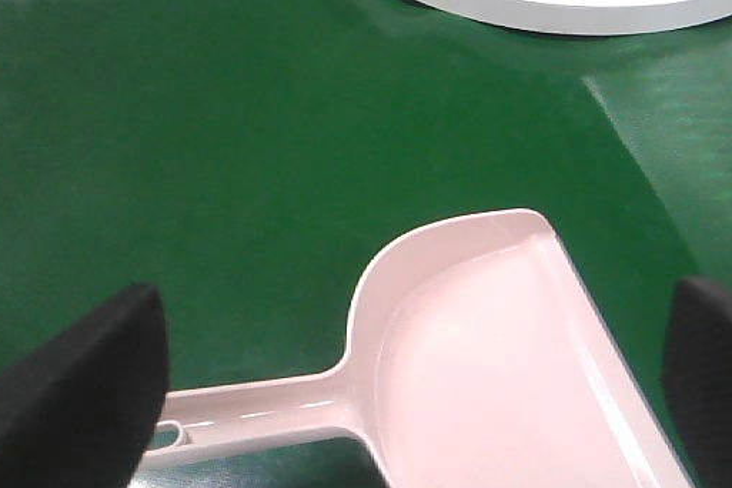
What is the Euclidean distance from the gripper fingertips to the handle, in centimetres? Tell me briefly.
Straight-line range from the fingertips to the handle: 23.9cm.
